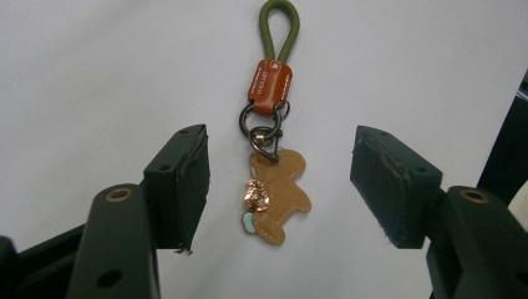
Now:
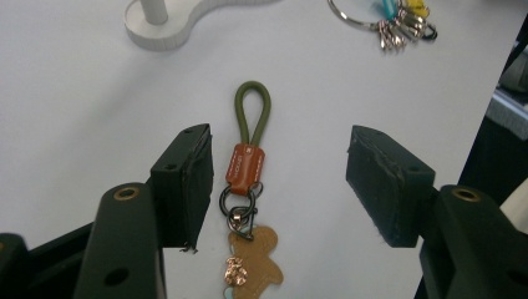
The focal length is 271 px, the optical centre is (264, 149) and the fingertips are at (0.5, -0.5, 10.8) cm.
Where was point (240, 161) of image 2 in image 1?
[265, 77]
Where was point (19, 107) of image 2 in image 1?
out of view
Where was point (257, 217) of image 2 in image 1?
[282, 140]
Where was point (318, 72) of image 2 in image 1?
out of view
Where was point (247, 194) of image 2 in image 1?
[272, 114]
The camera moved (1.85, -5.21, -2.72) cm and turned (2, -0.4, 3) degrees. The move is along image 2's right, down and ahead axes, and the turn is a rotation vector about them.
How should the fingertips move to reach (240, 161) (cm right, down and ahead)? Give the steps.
Same point in image 1: (265, 77)
Lens distortion: small
With the camera's turn undone = (265, 77) rotated by (-2, 0.4, -3) degrees = (263, 87)
Disparity in y = 87 - 161 = -74 px
Pixels from centre = 87 - 149 = -62 px
Depth = (focal length · move down - pixels from centre · move ahead) / disparity = (271 · (-5.21) - (-62) · (-2.72)) / (-74) = (-1411.91 - 168.64) / (-74) = -1580.55 / (-74) = 21.4 cm
Right of the camera = (x - centre x) · depth / focal length = (240 - 264) · 21.4 / 271 = -1.9 cm
Down from the camera = (y - centre y) · depth / focal length = (161 - 149) · 21.4 / 271 = 0.9 cm
Offset = (right, down, depth) - fingertips = (-1.9, 0.9, 21.4) - (0.5, -0.5, 10.8) = (-2.4, 1.4, 10.6) cm
Between the fingers? no
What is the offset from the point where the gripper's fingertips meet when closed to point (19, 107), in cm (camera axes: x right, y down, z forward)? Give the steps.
Same point in image 1: out of view, so can't triangulate
Depth by eye ≈ 21.3 cm
Right of the camera = (x - centre x) · depth / focal length = (19 - 264) · 21.3 / 271 = -19.3 cm
Down from the camera = (y - centre y) · depth / focal length = (107 - 149) · 21.3 / 271 = -3.3 cm
Offset = (right, down, depth) - fingertips = (-19.3, -3.3, 21.3) - (0.5, -0.5, 10.8) = (-19.8, -2.8, 10.5) cm
Between the fingers? no
